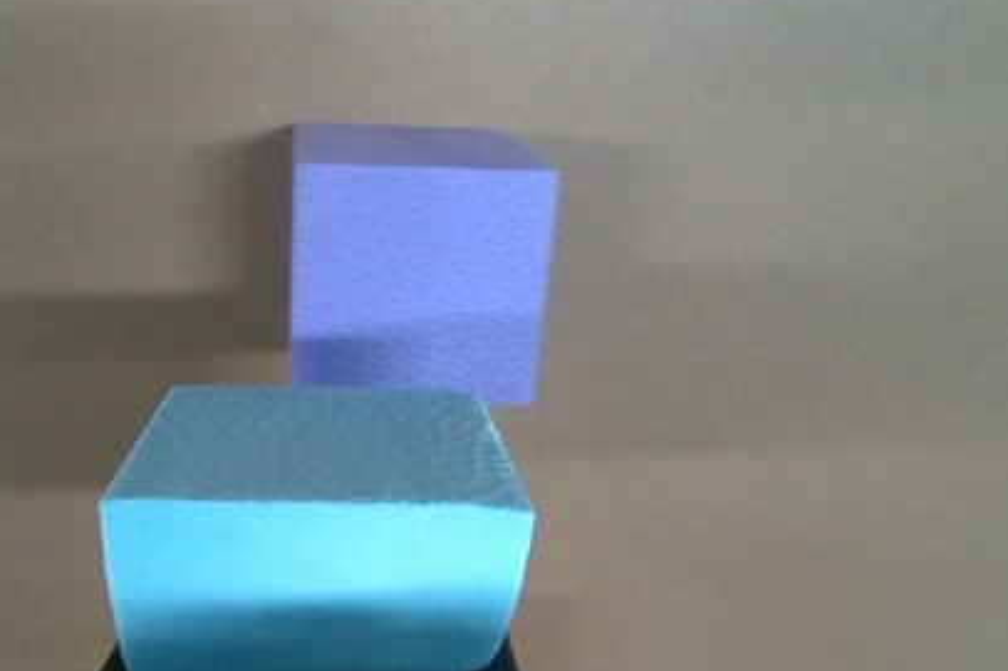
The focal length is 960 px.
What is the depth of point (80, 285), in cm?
27.5
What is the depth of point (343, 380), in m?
0.225
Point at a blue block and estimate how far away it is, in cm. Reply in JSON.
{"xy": [313, 570], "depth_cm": 13.6}
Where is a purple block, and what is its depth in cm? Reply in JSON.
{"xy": [417, 261], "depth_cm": 21.5}
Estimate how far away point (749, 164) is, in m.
0.278
